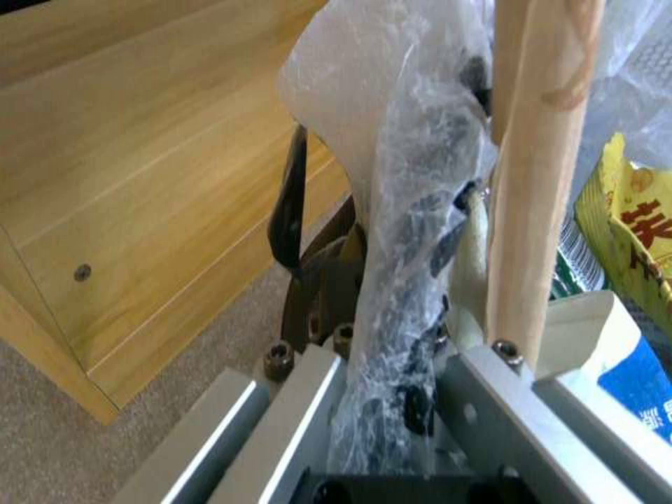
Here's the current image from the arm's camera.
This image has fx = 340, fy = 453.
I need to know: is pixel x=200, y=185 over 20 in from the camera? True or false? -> False.
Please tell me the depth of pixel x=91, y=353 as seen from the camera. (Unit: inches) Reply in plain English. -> Pixel x=91, y=353 sits 10.7 in from the camera.
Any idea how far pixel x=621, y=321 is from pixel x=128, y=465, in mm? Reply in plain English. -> The direct distance between pixel x=621, y=321 and pixel x=128, y=465 works out to 383 mm.
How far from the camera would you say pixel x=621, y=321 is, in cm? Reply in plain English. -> Pixel x=621, y=321 sits 12.7 cm from the camera.
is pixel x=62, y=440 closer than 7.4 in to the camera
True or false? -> False.
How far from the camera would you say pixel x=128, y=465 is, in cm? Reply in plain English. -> The depth of pixel x=128, y=465 is 32.0 cm.
